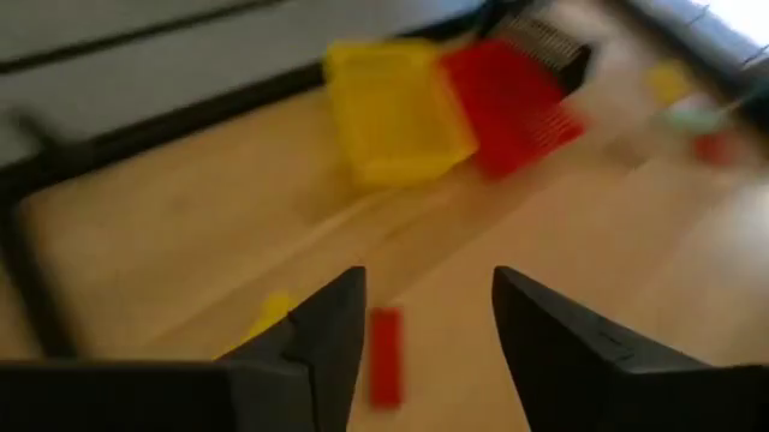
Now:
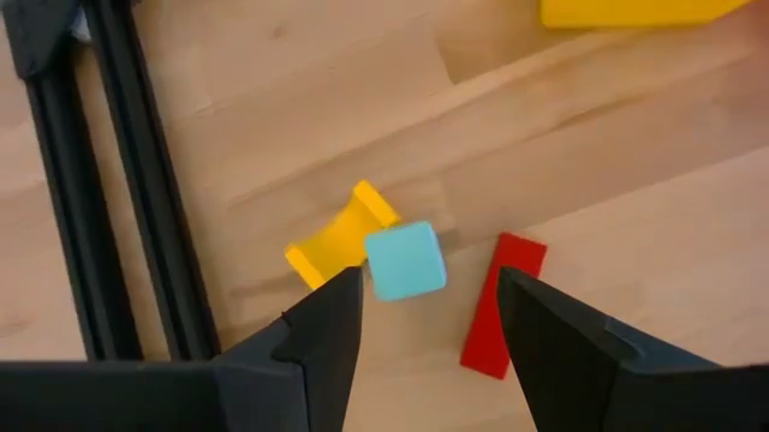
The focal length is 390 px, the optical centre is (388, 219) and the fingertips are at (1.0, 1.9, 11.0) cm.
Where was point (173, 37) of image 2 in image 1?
[57, 225]
